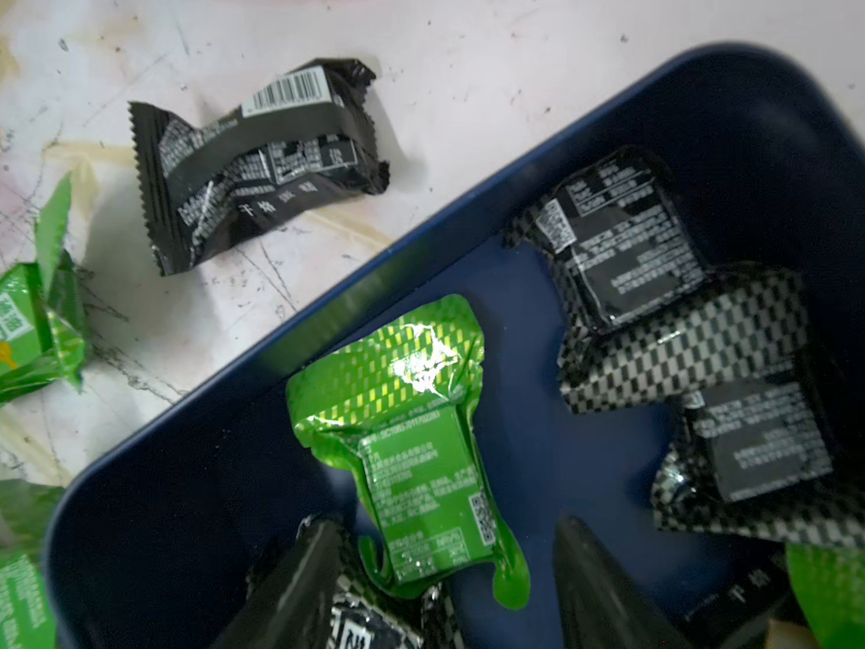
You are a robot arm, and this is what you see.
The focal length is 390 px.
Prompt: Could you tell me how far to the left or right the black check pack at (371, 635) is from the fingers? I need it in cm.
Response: Left 2.0 cm

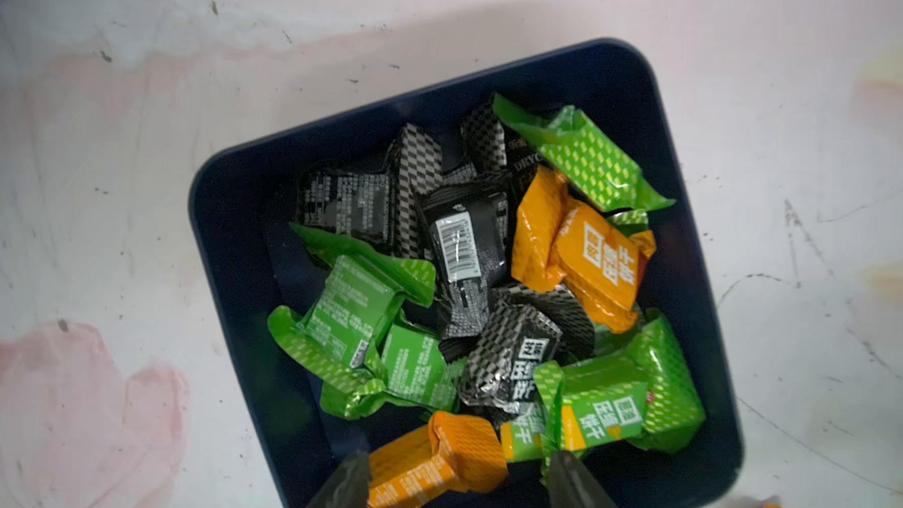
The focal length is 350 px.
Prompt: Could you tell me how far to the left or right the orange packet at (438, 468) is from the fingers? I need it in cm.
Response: Left 1.0 cm

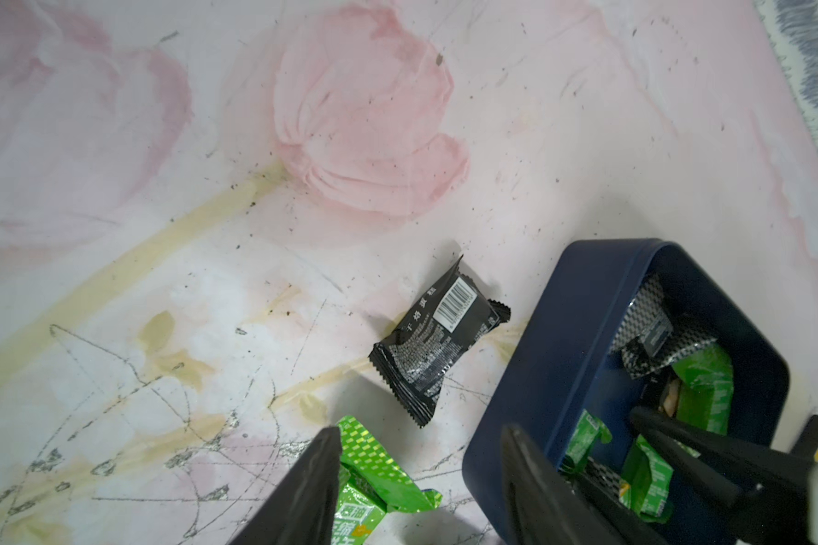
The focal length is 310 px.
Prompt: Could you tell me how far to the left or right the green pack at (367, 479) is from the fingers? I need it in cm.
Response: Left 2.8 cm

